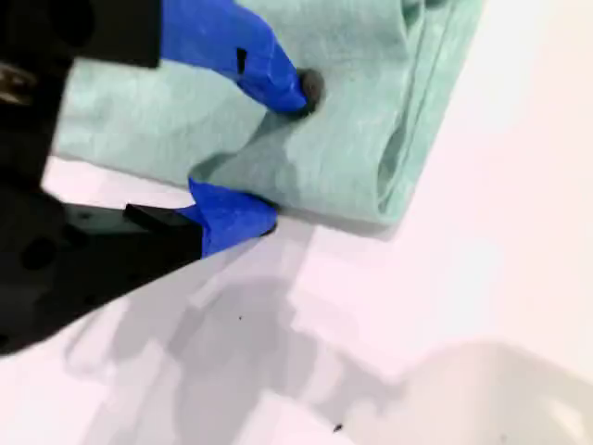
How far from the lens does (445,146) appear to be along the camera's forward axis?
0.120 metres

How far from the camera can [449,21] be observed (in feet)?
0.392

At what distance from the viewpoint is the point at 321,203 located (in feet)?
0.383

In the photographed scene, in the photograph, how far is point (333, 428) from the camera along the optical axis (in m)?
0.116

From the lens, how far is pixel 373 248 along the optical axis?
125 mm

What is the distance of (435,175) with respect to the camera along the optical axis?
0.121 meters

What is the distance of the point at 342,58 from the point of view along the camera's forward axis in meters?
0.122

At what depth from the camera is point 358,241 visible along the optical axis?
128 mm
